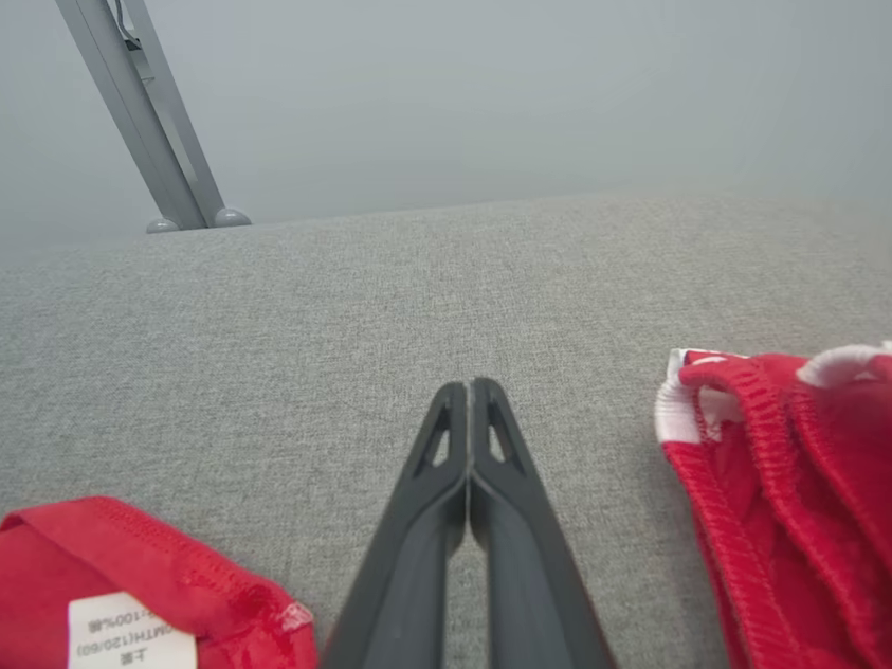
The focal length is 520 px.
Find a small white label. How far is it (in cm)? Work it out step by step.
Pixel: (130, 653)
Edge pixels: (69, 640), (194, 640)
Size in pixels = 194 - 69 = 125 px
Physical size ≈ 2.6 cm
Depth = focal length · physical size / size in pixels = 520 · 2.6 / 125 = 10.8 cm
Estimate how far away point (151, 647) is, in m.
0.115
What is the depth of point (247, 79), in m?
0.503
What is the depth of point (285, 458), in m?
0.164
